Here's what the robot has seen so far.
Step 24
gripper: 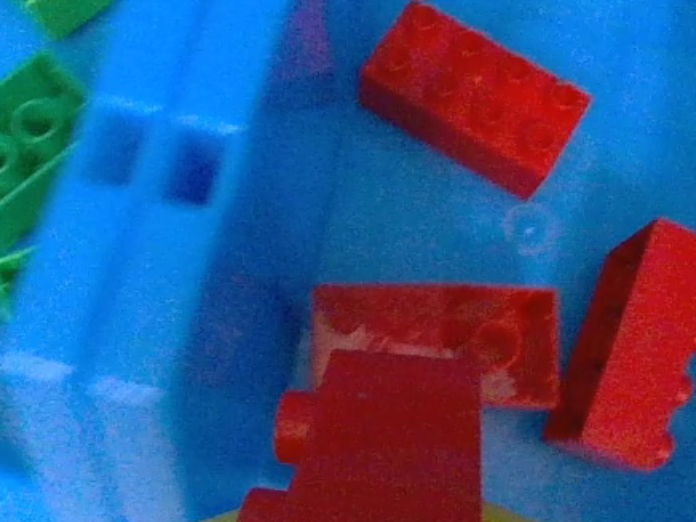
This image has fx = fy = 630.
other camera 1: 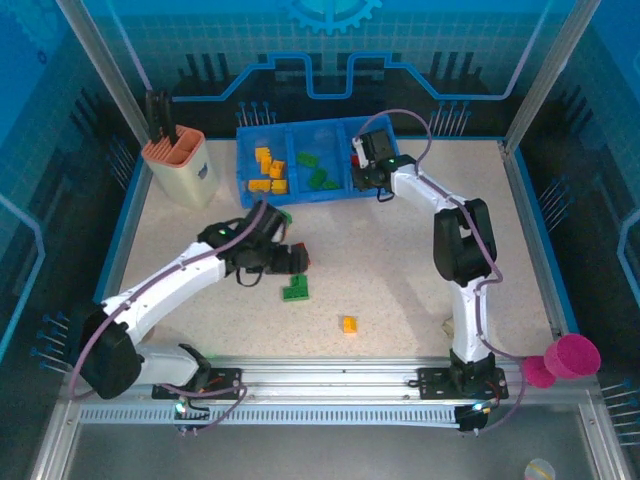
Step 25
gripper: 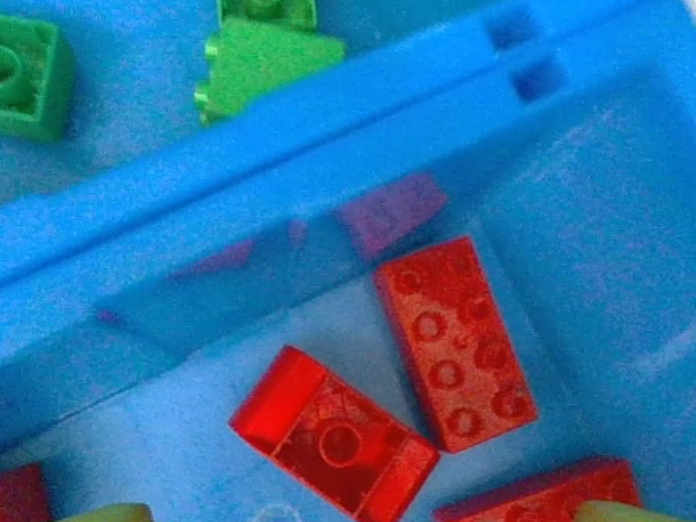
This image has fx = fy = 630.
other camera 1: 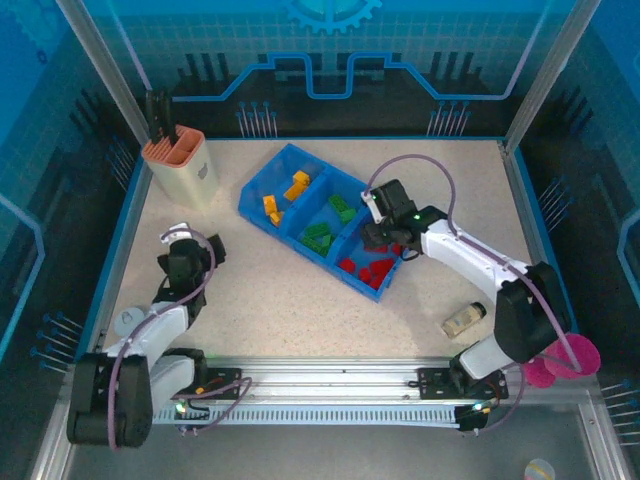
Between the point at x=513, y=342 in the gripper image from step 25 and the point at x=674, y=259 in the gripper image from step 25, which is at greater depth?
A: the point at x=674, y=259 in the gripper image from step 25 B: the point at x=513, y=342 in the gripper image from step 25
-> B
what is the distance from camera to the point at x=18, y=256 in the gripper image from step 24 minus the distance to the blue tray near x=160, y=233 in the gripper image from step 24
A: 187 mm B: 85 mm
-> B
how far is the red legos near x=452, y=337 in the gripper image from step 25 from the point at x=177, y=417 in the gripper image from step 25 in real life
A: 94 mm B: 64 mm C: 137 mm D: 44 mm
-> A
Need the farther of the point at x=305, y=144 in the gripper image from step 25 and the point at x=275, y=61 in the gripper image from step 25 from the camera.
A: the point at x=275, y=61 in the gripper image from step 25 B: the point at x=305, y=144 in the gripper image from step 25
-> A
